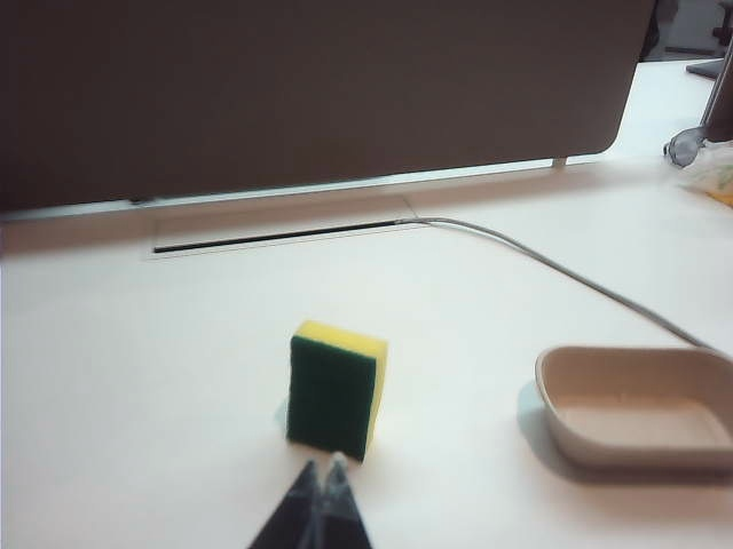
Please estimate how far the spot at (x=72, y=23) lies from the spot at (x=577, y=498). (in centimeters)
approx. 73.3 cm
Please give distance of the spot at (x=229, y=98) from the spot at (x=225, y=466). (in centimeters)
approx. 50.9 cm
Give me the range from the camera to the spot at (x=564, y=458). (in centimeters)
approx. 43.0 cm
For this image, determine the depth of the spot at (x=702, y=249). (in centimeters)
approx. 71.9 cm
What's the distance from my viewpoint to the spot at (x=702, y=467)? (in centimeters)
approx. 40.7 cm
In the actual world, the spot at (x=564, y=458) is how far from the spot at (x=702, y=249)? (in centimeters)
approx. 45.4 cm
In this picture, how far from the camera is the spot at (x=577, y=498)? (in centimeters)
approx. 40.0 cm
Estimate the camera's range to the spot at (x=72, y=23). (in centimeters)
approx. 61.8 cm
